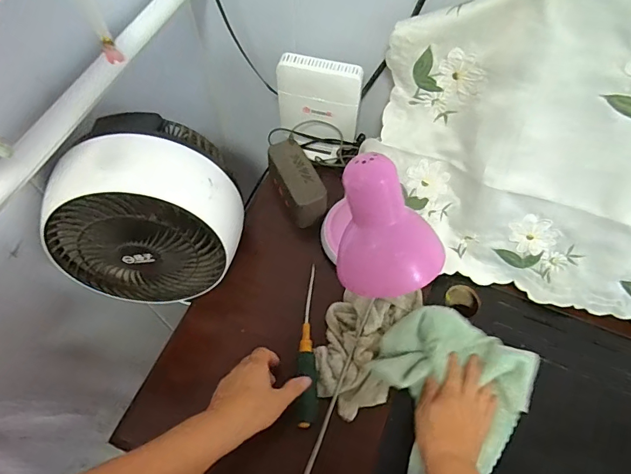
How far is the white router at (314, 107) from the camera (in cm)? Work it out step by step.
Edges: (315, 57), (315, 160)
Actual span ≈ 16.5 cm
Apparent span = 160 - 57 = 103 px
Focal length ≈ 430 px
Depth = focal length * actual span / apparent span = 430 * 16.5 / 103 = 68.9 cm
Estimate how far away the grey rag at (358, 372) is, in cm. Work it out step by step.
Edges: (393, 298), (345, 422)
Actual span ≈ 17.8 cm
Apparent span = sqrt((393 - 345)^2 + (422 - 298)^2) = 133 px
Depth = focal length * actual span / apparent span = 430 * 17.8 / 133 = 57.5 cm
